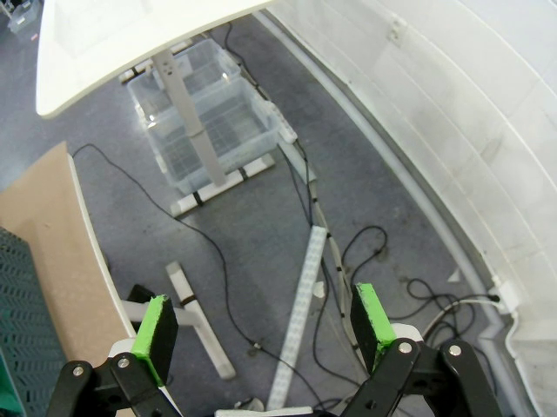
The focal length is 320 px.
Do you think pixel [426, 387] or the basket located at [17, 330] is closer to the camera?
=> Pixel [426, 387]
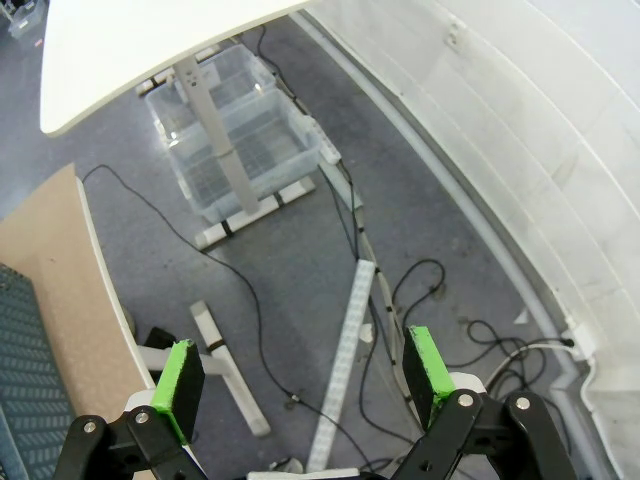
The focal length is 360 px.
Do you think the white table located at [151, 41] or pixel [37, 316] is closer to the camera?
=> Pixel [37, 316]
